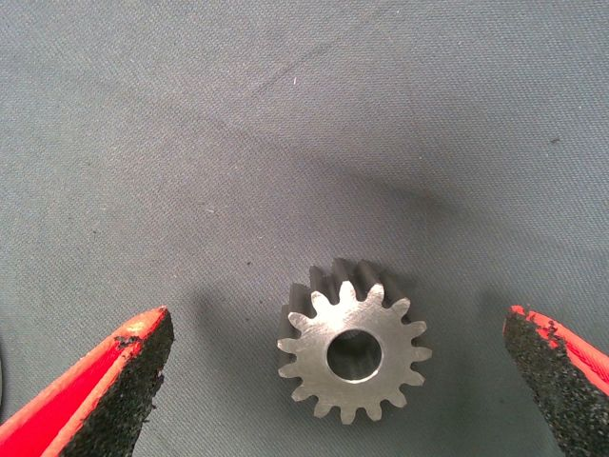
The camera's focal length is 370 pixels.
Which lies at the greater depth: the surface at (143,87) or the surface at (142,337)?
the surface at (143,87)
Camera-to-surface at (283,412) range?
127 mm
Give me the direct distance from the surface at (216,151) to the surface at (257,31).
38 mm
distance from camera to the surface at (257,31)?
110 mm
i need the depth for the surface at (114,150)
114 mm
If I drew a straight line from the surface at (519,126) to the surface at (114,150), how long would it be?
127 mm
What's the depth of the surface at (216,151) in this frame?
115 mm
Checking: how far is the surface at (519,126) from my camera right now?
114 mm
